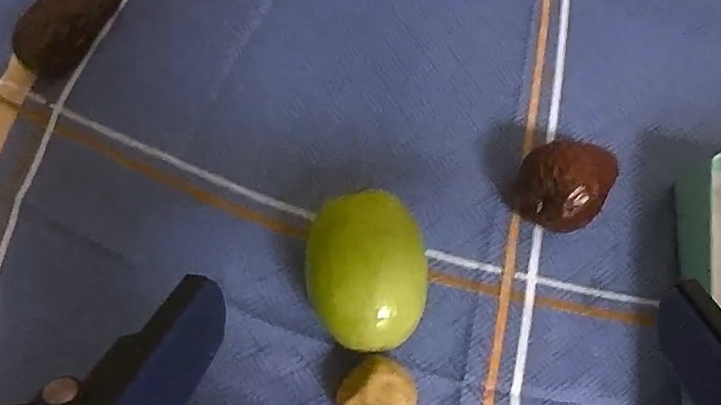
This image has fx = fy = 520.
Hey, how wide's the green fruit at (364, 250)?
3.6 centimetres
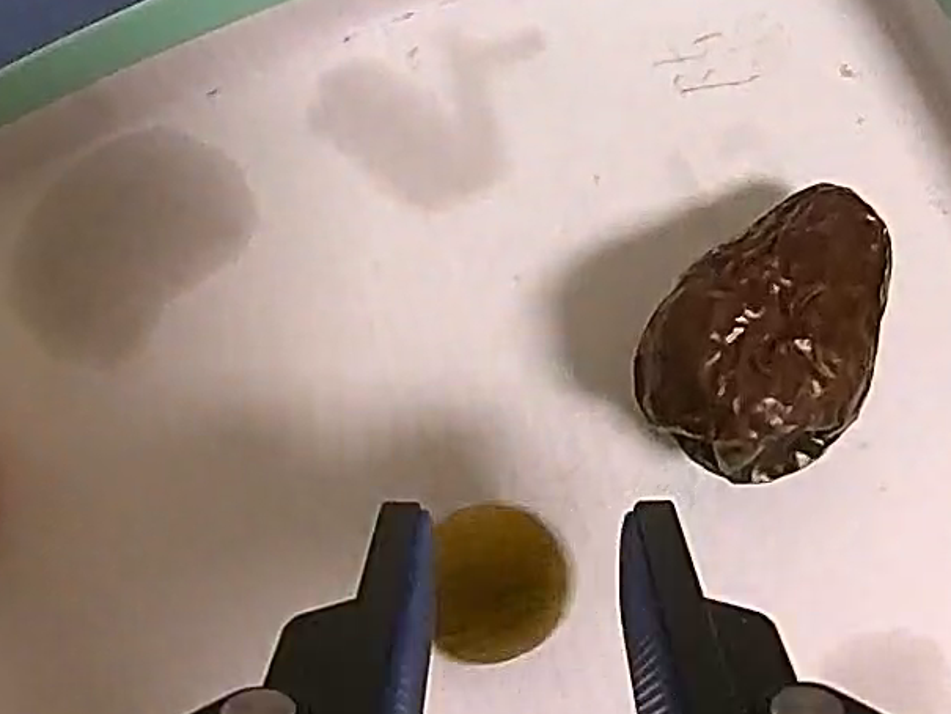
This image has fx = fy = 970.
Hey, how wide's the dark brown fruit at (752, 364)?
3.4 centimetres
